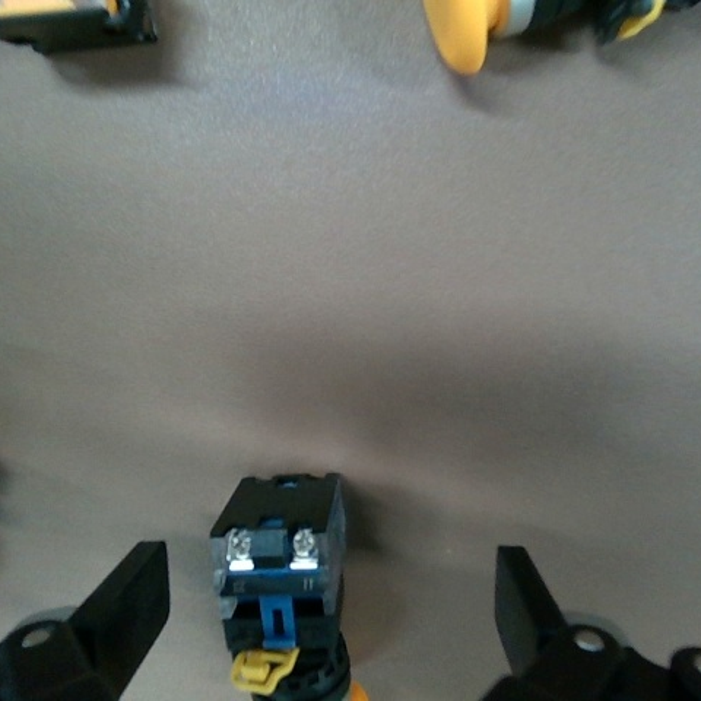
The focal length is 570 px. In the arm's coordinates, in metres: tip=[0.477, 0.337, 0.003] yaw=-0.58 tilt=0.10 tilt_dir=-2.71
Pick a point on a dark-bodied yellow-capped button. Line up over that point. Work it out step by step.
Dark-bodied yellow-capped button: pixel (276, 562)
Spot straight below the gripper: (337, 558)
Error right in the image ≈ -0.013 m
Error up in the image ≈ 0.012 m
Image right, in the arm's axes = (cos(yaw), sin(yaw)) = (cos(-0.58), sin(-0.58)) = (0.836, -0.548)
Image up, in the arm's axes = (-sin(yaw), cos(yaw)) = (0.548, 0.836)
Move = error right × image right + error up × image up = -0.013 × (0.836, -0.548) + 0.012 × (0.548, 0.836) = (-0.004, 0.017) m
Target = tip + move = (0.477, 0.337) + (-0.004, 0.017) = (0.473, 0.354) m
Distance to move = √((-0.004)² + 0.017²) = 0.017 m
Lined up before moving (within 0.02 m)? 0.017 < 0.02, so yes
